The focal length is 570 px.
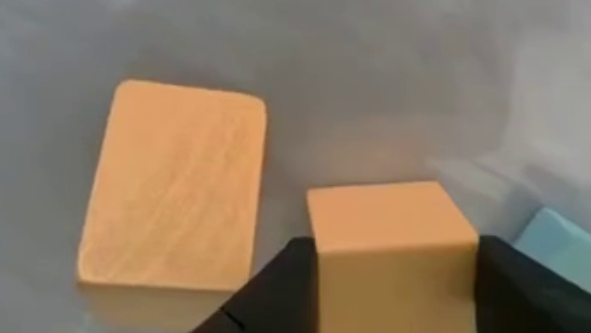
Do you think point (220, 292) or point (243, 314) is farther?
point (220, 292)

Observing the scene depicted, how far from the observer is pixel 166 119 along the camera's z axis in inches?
4.38

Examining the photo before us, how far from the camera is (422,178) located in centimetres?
13.0

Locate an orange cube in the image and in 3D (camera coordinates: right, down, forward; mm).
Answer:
(393, 278), at (17, 19, 97)

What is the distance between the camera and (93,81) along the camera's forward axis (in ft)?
0.40

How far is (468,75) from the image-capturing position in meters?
0.12

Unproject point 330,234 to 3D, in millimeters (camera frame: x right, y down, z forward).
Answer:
(7, 12, 101)

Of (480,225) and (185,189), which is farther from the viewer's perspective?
(480,225)

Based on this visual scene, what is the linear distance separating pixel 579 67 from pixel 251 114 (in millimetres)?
74

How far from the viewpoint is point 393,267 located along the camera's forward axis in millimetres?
97

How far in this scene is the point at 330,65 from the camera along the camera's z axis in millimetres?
121

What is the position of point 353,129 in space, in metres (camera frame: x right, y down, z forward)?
(0.013, -0.008, 0.126)

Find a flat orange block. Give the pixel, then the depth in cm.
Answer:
[173, 185], 10.5 cm

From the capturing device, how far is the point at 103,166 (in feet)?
0.34

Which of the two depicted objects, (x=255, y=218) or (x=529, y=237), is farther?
(x=529, y=237)

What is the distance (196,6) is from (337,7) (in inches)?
1.12

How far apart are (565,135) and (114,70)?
0.10 meters

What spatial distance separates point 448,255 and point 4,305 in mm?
108

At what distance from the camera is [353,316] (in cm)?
9.9
